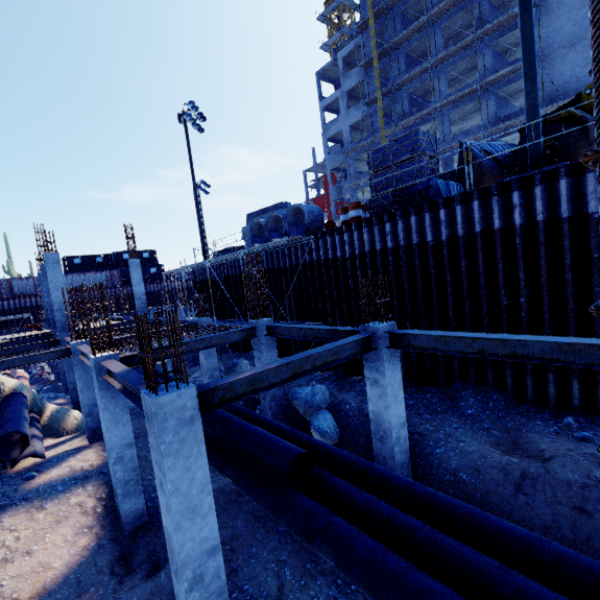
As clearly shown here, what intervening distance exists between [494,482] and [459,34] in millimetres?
43010

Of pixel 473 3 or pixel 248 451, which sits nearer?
pixel 248 451

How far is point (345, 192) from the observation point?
43.6 metres

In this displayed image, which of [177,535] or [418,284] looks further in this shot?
[418,284]

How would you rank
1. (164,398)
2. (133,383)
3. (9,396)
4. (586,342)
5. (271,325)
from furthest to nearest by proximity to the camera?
1. (9,396)
2. (271,325)
3. (133,383)
4. (586,342)
5. (164,398)

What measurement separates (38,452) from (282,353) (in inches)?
432

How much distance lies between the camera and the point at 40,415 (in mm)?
15599

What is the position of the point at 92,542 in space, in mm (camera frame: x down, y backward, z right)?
(6155, -8234, -5285)

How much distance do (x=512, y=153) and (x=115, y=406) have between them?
1763cm

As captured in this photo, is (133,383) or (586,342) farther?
(133,383)

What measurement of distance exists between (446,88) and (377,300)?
1359 inches

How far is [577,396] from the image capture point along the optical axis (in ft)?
28.6

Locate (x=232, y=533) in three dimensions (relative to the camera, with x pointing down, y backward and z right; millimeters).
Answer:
(5720, -8032, -1669)

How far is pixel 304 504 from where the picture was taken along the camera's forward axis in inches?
241

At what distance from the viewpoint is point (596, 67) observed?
877 mm

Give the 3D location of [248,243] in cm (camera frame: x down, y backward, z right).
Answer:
(-426, -2530, -392)

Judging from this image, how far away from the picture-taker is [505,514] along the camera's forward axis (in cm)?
679

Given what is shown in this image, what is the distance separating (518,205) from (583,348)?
534 cm

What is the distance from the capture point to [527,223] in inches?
359

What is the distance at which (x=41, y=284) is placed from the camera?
76.3 ft

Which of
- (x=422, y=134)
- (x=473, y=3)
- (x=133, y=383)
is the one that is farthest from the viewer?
(x=473, y=3)

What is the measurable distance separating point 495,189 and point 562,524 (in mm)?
7906

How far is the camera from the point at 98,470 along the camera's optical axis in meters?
10.5
